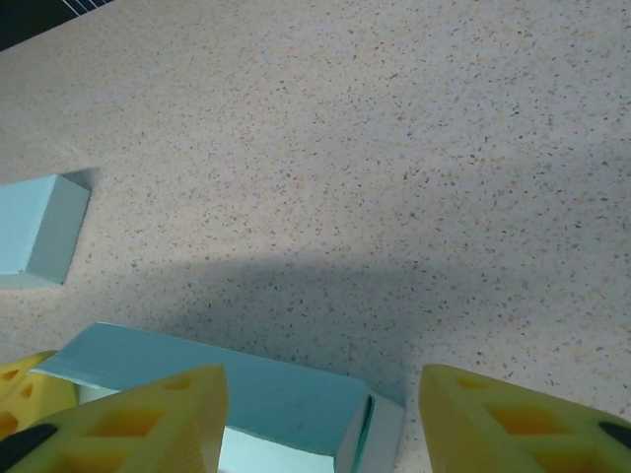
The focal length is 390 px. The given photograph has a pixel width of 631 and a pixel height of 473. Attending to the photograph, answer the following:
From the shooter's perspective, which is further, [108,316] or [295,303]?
[108,316]

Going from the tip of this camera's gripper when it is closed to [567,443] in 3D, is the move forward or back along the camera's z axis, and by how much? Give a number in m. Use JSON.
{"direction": "back", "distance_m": 0.036}

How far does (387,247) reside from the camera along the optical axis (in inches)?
10.64

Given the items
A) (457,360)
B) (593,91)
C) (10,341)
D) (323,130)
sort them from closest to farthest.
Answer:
(457,360) → (593,91) → (323,130) → (10,341)

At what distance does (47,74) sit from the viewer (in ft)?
1.819

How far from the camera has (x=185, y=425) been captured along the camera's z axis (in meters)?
0.068

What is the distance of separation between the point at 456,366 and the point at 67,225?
15.13 inches

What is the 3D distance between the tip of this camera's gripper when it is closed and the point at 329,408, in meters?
0.056

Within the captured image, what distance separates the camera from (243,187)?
33.9cm

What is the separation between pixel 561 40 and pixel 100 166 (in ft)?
1.479

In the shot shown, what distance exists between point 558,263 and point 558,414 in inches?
7.53

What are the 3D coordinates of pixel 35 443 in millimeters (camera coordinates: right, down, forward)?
(-43, 31, 59)

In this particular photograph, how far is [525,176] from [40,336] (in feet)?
1.449

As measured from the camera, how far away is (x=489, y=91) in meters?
0.283

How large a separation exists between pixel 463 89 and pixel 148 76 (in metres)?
0.361

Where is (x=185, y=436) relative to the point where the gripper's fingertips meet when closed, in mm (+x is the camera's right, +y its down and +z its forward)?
(-25, 0, -25)

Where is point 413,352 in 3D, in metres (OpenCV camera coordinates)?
(0.060, 0.070, 0.240)

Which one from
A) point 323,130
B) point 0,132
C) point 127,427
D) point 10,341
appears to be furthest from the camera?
point 0,132

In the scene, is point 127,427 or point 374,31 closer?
point 127,427

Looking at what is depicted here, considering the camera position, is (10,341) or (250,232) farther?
(10,341)

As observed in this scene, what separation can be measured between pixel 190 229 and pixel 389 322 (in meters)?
0.196

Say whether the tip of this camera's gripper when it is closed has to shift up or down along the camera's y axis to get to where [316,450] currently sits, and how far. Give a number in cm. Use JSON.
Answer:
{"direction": "down", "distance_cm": 3.6}

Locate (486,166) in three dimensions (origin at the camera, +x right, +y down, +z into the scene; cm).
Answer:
(11.6, -5.1, 26.4)

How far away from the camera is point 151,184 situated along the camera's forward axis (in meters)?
0.386

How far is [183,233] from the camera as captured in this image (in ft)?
1.137

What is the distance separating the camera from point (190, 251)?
1.103 feet

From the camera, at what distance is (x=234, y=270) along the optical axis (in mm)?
312
